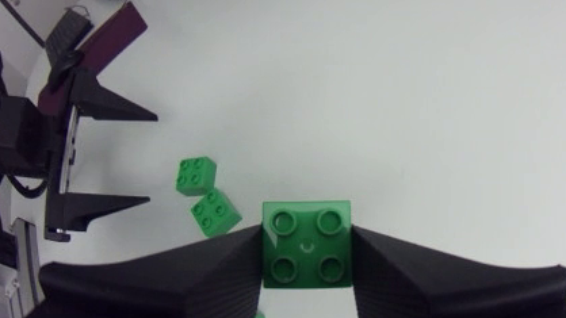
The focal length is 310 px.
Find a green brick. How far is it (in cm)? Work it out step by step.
Location: (306, 226)
Edge pixels: (306, 202), (307, 288)
Size in the image = √((307 - 306)² + (288 - 202)²) = 86 px
Physical size ≈ 3.1 cm
Depth = focal length · physical size / size in the image = 310 · 3.1 / 86 = 11.2 cm
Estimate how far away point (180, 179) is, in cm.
27.1
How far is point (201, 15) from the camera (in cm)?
44.6
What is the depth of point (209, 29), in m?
0.415
